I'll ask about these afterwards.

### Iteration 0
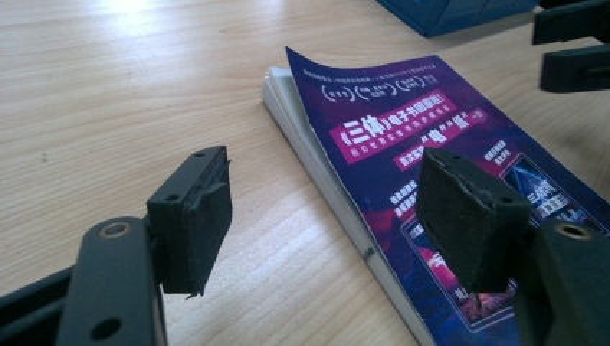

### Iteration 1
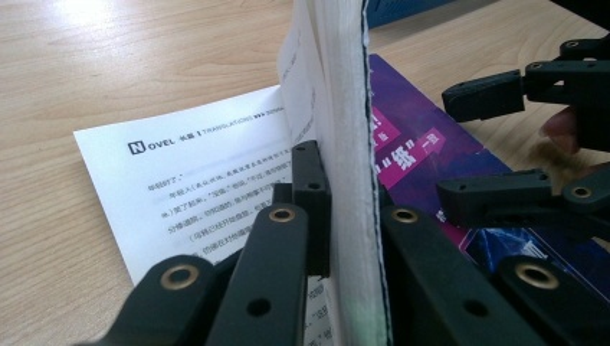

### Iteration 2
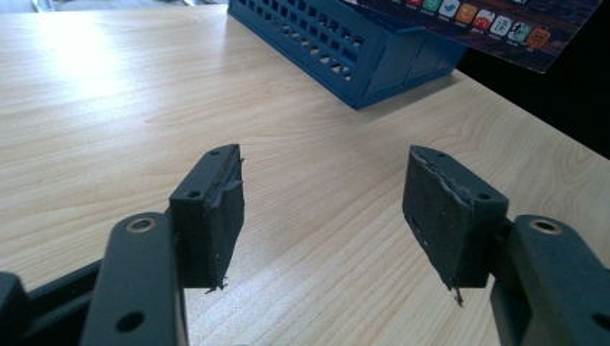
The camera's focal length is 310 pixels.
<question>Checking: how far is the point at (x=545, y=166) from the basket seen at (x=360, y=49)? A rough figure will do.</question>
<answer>0.26m.</answer>
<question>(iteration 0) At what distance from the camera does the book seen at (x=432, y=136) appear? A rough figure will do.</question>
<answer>0.22m.</answer>
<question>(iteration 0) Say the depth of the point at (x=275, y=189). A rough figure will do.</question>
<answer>0.18m.</answer>
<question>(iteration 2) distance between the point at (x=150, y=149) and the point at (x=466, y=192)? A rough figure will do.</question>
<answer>0.23m.</answer>
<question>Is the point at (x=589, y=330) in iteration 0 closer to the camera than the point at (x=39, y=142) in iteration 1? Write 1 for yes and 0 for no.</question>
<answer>1</answer>
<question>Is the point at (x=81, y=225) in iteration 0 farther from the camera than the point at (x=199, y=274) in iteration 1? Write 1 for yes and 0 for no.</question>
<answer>1</answer>
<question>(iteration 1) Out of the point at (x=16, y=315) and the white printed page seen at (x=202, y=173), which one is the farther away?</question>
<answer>The white printed page seen at (x=202, y=173).</answer>
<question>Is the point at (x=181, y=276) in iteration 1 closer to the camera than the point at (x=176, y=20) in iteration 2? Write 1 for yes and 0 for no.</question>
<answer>1</answer>
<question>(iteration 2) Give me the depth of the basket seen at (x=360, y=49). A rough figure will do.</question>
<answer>0.32m.</answer>
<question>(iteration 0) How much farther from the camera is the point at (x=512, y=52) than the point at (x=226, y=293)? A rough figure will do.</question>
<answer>0.20m.</answer>
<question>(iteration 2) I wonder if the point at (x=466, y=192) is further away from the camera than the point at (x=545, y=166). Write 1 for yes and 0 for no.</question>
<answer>0</answer>
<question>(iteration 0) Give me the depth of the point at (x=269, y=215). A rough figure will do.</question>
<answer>0.17m.</answer>
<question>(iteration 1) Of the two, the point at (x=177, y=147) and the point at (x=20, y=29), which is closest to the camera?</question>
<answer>The point at (x=177, y=147).</answer>
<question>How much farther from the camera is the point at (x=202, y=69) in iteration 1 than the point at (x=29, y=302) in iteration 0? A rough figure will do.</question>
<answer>0.13m.</answer>
